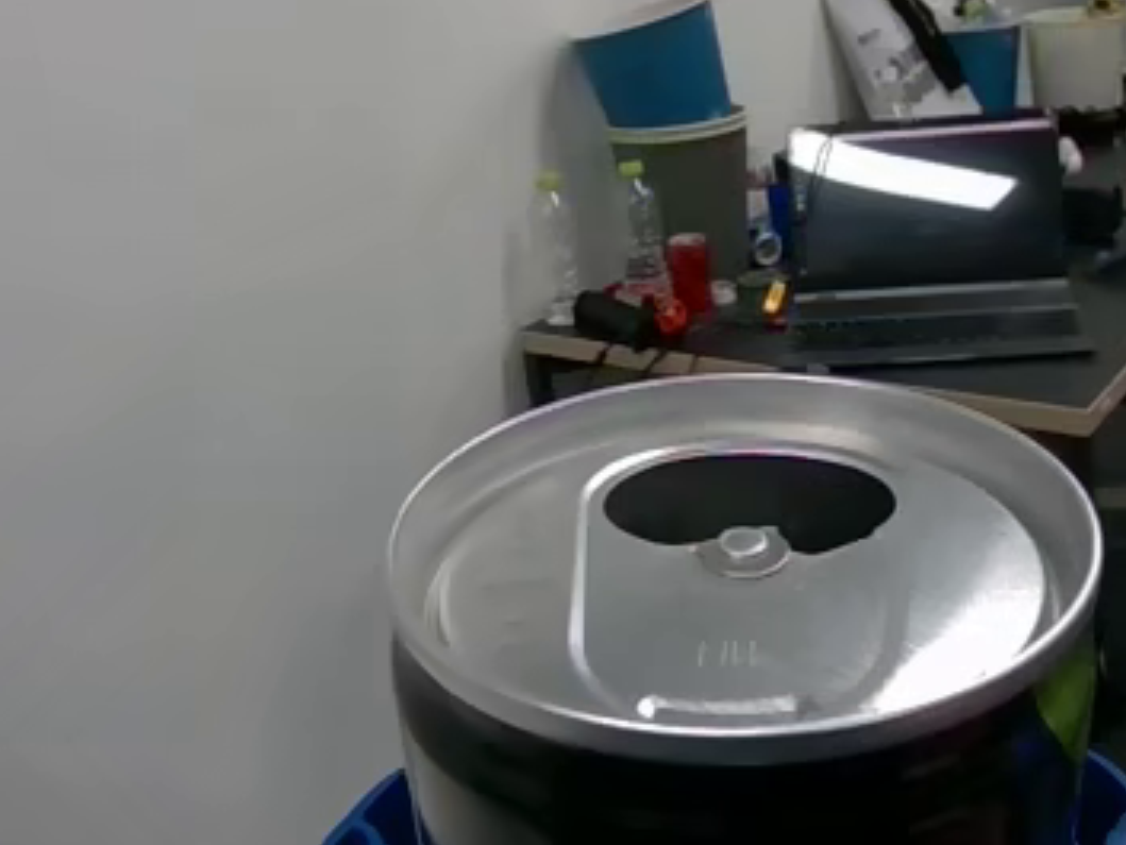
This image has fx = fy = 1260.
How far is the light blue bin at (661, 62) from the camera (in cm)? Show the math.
Real size ≈ 17.7 cm
Edge pixels: (592, 78), (717, 53)
Apparent size = sqrt((717 - 592)^2 + (78 - 53)^2) = 127 px
Distance = focal length * real size / apparent size = 1260 * 17.7 / 127 = 175.6 cm
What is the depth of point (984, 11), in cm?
255.8
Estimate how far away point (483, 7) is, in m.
1.600
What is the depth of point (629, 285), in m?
1.728
